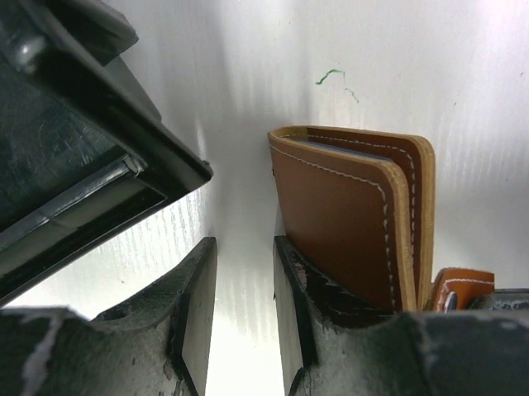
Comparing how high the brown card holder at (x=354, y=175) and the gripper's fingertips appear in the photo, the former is higher.
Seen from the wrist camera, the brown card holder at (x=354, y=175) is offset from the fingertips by 2.7 cm to the right.
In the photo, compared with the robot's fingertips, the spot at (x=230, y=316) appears lower.
